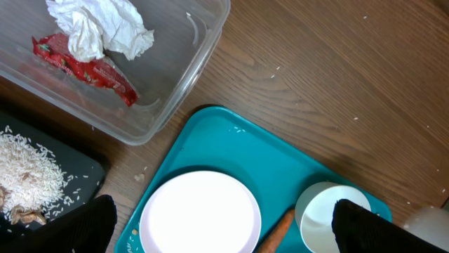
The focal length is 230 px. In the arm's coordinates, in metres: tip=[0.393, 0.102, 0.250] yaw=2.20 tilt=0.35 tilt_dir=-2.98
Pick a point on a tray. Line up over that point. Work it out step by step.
Tray: at (223, 145)
Going straight down, the gripper lands at: (197, 124)
Gap right in the image ≈ 0.039 m
Gap up in the image ≈ -0.032 m
Image right, in the arm's axes = (cos(yaw), sin(yaw)) = (cos(2.20), sin(2.20)) = (-0.589, 0.808)
Image up, in the arm's axes = (-sin(yaw), cos(yaw)) = (-0.808, -0.589)
Move = gap right × image right + gap up × image up = 0.039 × (-0.589, 0.808) + (-0.032) × (-0.808, -0.589) = (0.003, 0.050) m
Target = tip + move = (0.393, 0.102) + (0.003, 0.050) = (0.396, 0.152) m
Length of the move = √(0.003² + 0.050²) = 0.050 m
Lined up to begin with (within 0.02 m)? 0.050 ≥ 0.02, so no
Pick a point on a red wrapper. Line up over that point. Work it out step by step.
Red wrapper: at (94, 72)
Going straight down, the gripper lands at: (197, 124)
Gap right in the image ≈ -0.129 m
Gap up in the image ≈ 0.071 m
Image right, in the arm's axes = (cos(yaw), sin(yaw)) = (cos(2.20), sin(2.20)) = (-0.589, 0.808)
Image up, in the arm's axes = (-sin(yaw), cos(yaw)) = (-0.808, -0.589)
Move = gap right × image right + gap up × image up = -0.129 × (-0.589, 0.808) + 0.071 × (-0.808, -0.589) = (0.019, -0.146) m
Target = tip + move = (0.393, 0.102) + (0.019, -0.146) = (0.412, -0.044) m
Length of the move = √(0.019² + (-0.146)²) = 0.147 m
Lined up to begin with (within 0.02 m)? 0.147 ≥ 0.02, so no
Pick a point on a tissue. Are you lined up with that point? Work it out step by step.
Tissue: at (100, 23)
Going straight down, the gripper lands at: (197, 124)
Gap right in the image ≈ -0.116 m
Gap up in the image ≈ 0.128 m
Image right, in the arm's axes = (cos(yaw), sin(yaw)) = (cos(2.20), sin(2.20)) = (-0.589, 0.808)
Image up, in the arm's axes = (-sin(yaw), cos(yaw)) = (-0.808, -0.589)
Move = gap right × image right + gap up × image up = -0.116 × (-0.589, 0.808) + 0.128 × (-0.808, -0.589) = (-0.035, -0.169) m
Target = tip + move = (0.393, 0.102) + (-0.035, -0.169) = (0.358, -0.067) m
Length of the move = √((-0.035)² + (-0.169)²) = 0.173 m
Lined up (within 0.02 m)? 0.173 ≥ 0.02, so no
